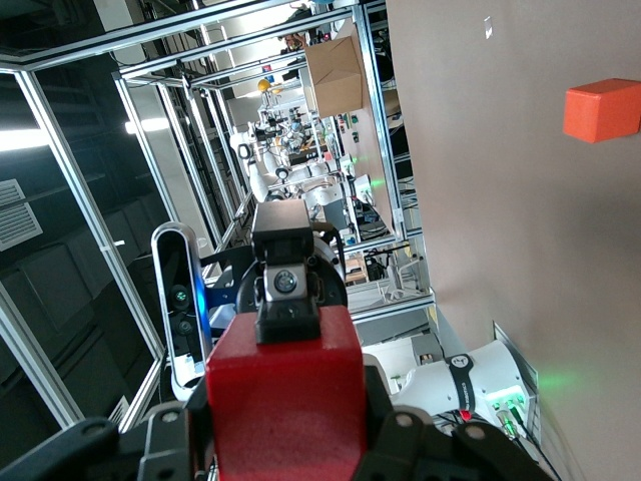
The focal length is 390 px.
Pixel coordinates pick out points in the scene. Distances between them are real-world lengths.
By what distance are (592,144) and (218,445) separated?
1.756 feet

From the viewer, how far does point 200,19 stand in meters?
1.255

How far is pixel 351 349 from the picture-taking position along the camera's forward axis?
12.6cm

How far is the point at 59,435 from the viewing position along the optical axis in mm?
106

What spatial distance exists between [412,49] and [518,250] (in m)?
0.675

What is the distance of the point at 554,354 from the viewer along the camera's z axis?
2.261ft

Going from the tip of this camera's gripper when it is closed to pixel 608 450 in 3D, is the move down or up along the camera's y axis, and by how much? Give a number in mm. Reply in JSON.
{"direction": "down", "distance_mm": 261}

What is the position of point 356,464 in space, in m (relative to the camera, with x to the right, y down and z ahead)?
(0.011, 0.072, 0.125)

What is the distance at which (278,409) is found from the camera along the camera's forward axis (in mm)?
123

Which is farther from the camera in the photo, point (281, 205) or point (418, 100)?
point (418, 100)

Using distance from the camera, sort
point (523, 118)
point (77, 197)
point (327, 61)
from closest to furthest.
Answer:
1. point (523, 118)
2. point (77, 197)
3. point (327, 61)

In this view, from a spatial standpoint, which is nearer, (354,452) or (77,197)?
(354,452)

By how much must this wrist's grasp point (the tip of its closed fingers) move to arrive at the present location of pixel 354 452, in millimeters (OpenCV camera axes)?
(21, 8, -39)

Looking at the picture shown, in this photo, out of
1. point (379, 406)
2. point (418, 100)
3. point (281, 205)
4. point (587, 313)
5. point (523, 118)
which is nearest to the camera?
point (379, 406)

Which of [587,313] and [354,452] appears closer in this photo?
[354,452]

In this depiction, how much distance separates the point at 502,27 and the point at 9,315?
119.0 centimetres

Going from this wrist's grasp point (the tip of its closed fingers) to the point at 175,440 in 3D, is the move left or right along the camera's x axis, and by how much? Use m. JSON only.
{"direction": "left", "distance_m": 0.030}

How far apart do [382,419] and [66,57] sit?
4.991 ft

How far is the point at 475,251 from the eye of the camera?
0.967m

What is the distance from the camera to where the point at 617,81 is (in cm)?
40.3

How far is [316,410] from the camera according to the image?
0.403ft

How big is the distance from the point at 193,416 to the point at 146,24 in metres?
1.443

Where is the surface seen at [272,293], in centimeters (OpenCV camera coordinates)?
(-1.9, 1.9, 14.8)

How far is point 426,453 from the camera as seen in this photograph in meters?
0.104

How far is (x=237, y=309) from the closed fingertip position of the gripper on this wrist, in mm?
81

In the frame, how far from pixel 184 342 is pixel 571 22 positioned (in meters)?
0.546

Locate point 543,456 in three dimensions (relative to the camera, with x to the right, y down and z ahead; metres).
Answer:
(0.470, 0.458, 0.819)
